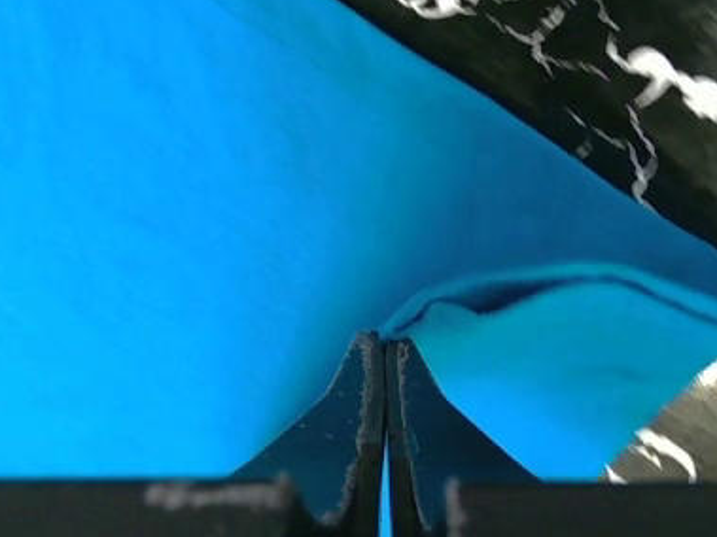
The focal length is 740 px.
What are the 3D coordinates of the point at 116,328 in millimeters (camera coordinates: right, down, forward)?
(-94, 23, 294)

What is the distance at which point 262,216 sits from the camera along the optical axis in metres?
0.24

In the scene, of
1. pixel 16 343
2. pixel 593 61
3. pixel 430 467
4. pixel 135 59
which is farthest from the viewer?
pixel 16 343

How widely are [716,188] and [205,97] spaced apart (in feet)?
0.50

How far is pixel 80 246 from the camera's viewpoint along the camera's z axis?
0.28m

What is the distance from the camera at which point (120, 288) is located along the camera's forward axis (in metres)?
0.28

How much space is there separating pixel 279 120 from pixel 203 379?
11.2cm

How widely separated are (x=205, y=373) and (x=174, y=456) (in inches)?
2.11

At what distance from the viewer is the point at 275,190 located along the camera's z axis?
239mm

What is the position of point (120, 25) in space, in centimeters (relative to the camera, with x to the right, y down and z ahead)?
(-7.5, -7.6, 23.4)

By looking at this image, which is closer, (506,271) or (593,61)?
(593,61)

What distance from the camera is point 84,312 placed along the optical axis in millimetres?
299

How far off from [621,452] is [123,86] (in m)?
0.20

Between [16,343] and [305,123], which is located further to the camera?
[16,343]

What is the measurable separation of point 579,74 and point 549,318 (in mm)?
67

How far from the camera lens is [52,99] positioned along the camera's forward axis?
0.26m

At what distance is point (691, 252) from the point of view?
19.2 cm

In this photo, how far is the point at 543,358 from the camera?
0.21 meters

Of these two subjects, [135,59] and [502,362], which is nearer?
[502,362]

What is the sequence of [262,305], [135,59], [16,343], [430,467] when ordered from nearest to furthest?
1. [430,467]
2. [135,59]
3. [262,305]
4. [16,343]

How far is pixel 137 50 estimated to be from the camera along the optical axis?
23.6 cm

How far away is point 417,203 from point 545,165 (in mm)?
40

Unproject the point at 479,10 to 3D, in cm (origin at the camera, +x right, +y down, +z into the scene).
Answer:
(3.2, -6.8, 19.1)
